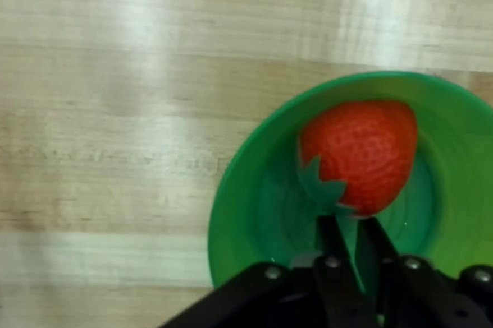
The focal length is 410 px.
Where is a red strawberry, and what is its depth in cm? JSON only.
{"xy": [360, 136], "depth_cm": 14.6}
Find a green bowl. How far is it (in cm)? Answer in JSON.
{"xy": [460, 219], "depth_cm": 18.2}
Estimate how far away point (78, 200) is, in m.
0.183
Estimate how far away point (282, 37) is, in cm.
17.1
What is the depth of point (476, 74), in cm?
18.1
